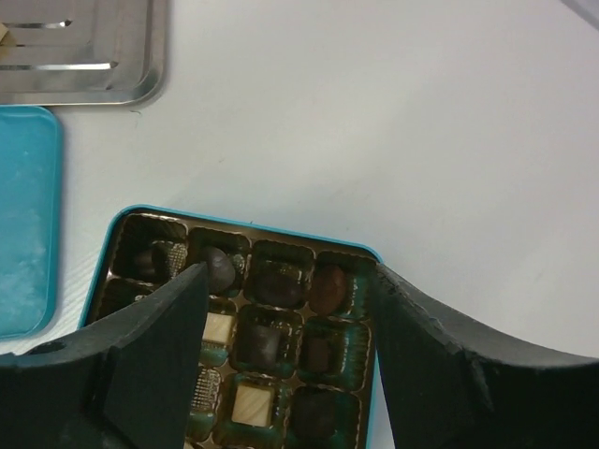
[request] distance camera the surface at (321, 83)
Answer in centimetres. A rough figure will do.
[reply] around 36 cm
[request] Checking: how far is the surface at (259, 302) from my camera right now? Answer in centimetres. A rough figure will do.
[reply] around 27 cm
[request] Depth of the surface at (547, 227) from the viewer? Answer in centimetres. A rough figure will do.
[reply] around 34 cm
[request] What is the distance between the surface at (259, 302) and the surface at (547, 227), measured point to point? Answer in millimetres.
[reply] around 250 mm
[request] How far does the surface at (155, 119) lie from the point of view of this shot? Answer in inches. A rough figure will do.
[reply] around 13 in
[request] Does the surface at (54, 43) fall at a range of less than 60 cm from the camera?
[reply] yes
